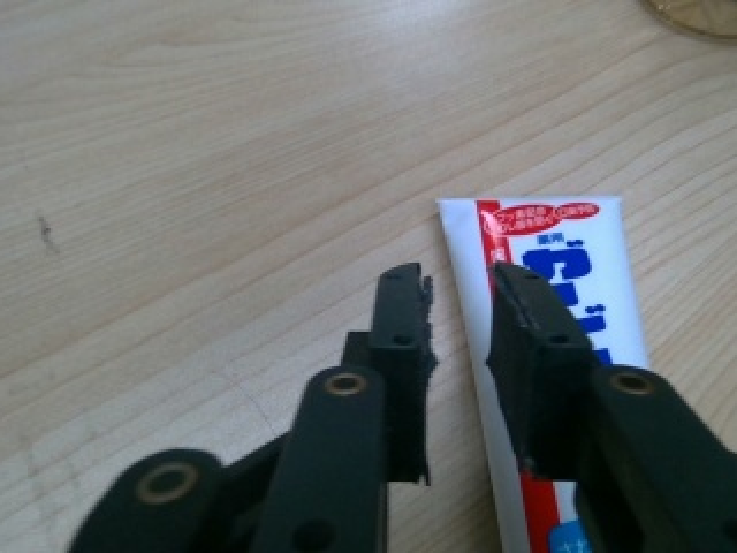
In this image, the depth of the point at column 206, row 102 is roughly 0.19 meters.
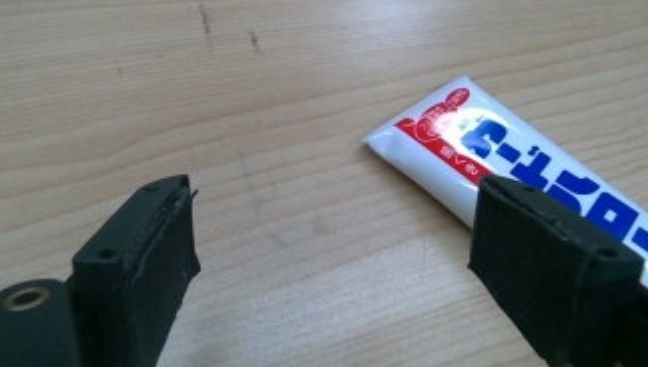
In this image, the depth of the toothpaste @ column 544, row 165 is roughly 0.16 meters.
